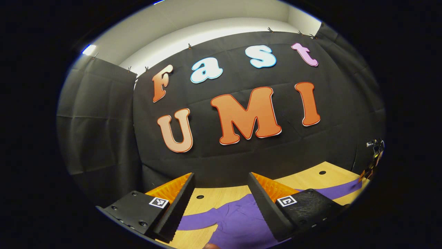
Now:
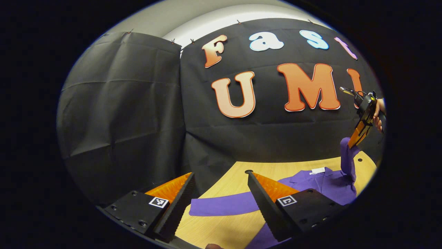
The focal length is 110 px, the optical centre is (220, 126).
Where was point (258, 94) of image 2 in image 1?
[195, 130]
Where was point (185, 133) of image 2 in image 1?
[141, 165]
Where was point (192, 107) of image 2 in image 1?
[144, 141]
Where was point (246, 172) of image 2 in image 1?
[195, 200]
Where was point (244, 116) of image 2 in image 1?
[186, 151]
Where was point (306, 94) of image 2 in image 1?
[240, 126]
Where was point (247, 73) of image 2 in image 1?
[183, 110]
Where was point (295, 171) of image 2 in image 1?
[243, 194]
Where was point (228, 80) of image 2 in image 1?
[169, 117]
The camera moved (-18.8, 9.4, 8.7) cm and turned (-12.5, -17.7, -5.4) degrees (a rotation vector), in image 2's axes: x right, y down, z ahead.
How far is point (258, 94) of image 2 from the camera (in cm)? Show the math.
Same point in image 1: (195, 130)
Lens distortion: too large to triangulate
Depth by eye ≈ 68.0 cm
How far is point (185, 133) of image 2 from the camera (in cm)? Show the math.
Same point in image 1: (141, 165)
Lens distortion: too large to triangulate
Depth by eye ≈ 105.2 cm
